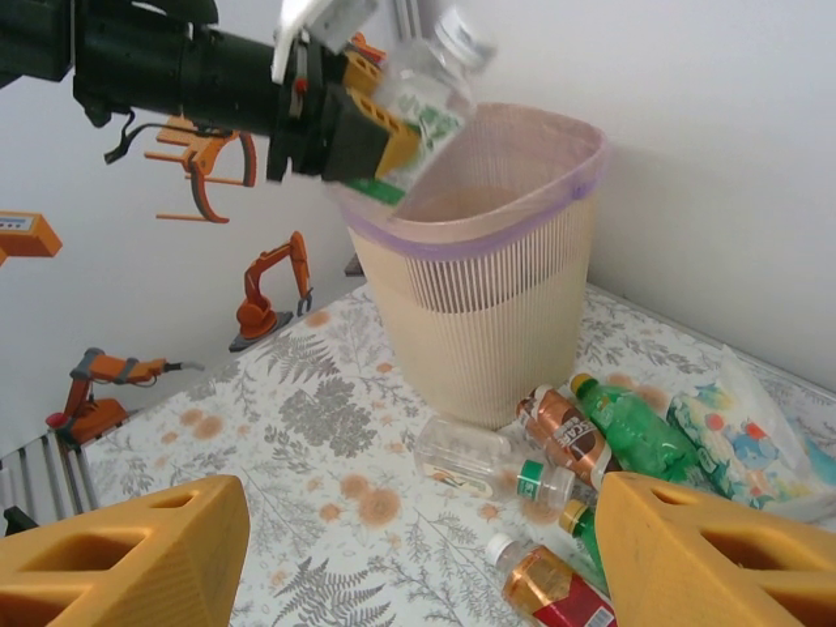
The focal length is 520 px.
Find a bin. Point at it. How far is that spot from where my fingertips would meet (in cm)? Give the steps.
Where the fingertips would meet: at (422, 500), depth ~ 9.4 cm
Bin: at (474, 268), depth ~ 43.7 cm
Forward = object depth - fingertip depth = 43.7 - 9.4 = 34.3 cm
Right of the fingertips ~ 4.6 cm
Down from the fingertips ~ -7.1 cm
Total distance = sqrt(forward**2 + right**2 + down**2) = sqrt(34.3**2 + 4.6**2 + (-7.1)**2) = 35.3 cm
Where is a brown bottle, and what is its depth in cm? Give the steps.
Position in the image: (572, 443)
Edges: (549, 455), (587, 419)
Size in the image = sqrt((587 - 549)**2 + (455 - 419)**2) = 52 px
True size ~ 5.5 cm
Distance = focal length * true size / size in the image = 520 * 5.5 / 52 = 55.0 cm
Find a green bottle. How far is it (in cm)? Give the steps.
Position in the image: (648, 447)
Edges: (572, 382), (691, 483)
Size in the image = sqrt((691 - 572)**2 + (483 - 382)**2) = 156 px
True size ~ 16.3 cm
Distance = focal length * true size / size in the image = 520 * 16.3 / 156 = 54.3 cm
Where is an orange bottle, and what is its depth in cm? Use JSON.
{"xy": [544, 588], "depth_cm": 41.6}
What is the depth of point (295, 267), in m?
0.894
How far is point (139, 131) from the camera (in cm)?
66.1
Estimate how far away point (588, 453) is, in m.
0.516
